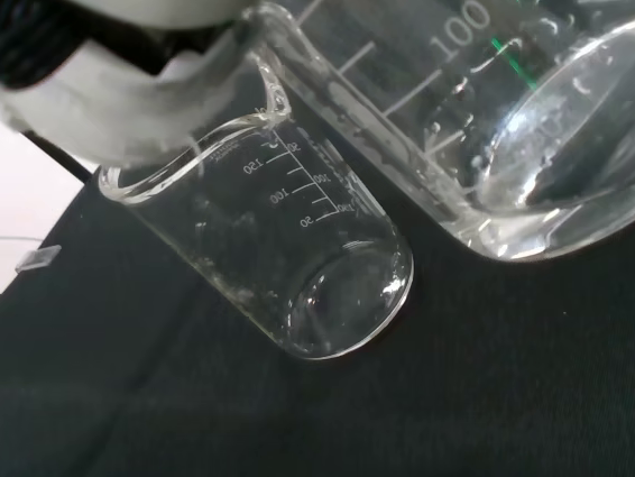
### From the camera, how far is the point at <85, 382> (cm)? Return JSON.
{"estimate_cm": 33.8}

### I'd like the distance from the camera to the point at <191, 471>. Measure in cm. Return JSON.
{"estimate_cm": 25.1}

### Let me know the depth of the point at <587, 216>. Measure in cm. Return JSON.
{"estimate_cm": 20.6}

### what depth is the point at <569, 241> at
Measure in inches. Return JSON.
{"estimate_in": 8.3}

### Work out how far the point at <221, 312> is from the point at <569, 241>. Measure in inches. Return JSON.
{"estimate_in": 6.3}

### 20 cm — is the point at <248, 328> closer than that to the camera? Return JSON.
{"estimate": false}

